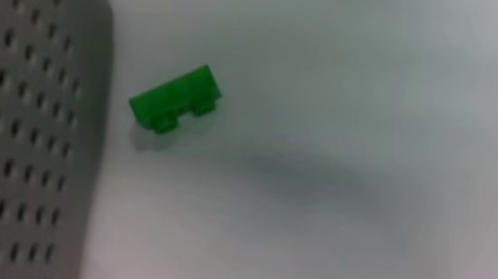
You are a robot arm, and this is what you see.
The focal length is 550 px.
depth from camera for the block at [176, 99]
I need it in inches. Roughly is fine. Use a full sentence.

In this image, the depth of the block at [176, 99] is roughly 8 in.

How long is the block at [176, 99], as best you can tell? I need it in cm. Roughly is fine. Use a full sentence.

Physically, the block at [176, 99] is about 3 cm in length.

